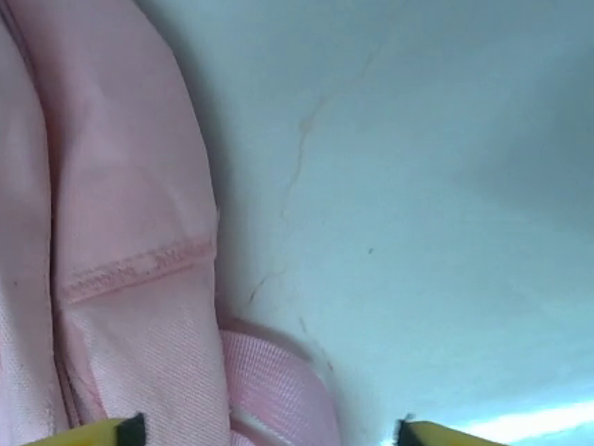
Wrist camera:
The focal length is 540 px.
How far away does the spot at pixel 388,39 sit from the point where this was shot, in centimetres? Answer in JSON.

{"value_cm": 14.5}

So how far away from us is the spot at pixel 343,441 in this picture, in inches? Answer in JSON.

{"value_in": 6.9}

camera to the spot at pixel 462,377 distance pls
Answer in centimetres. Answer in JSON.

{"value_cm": 15.3}

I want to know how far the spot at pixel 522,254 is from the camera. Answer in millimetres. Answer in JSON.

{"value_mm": 140}

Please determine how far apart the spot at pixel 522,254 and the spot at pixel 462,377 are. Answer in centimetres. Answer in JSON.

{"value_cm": 3.9}

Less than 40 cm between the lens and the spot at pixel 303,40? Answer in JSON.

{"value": true}

